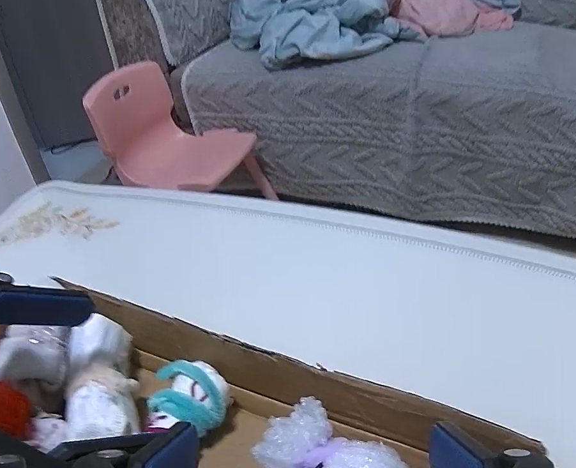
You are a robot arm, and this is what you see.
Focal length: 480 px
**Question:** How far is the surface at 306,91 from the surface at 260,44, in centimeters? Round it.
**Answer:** 20 centimeters

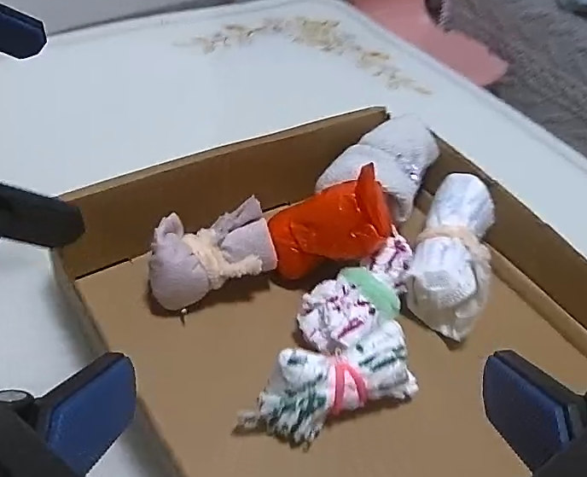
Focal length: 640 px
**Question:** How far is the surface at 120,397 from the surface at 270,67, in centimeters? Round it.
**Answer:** 45 centimeters

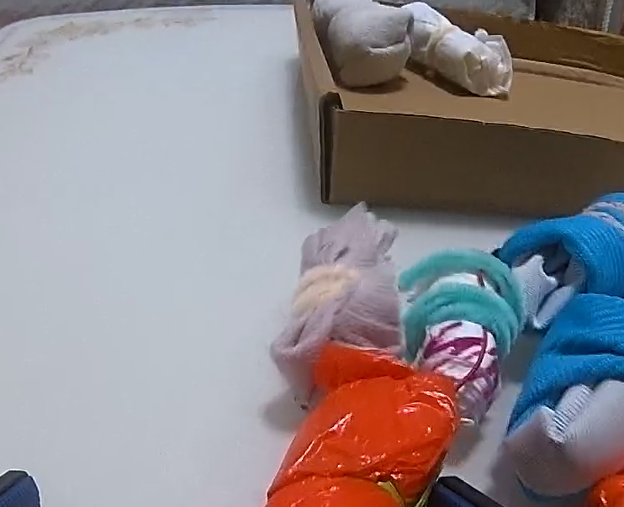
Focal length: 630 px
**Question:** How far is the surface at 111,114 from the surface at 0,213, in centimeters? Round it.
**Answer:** 12 centimeters

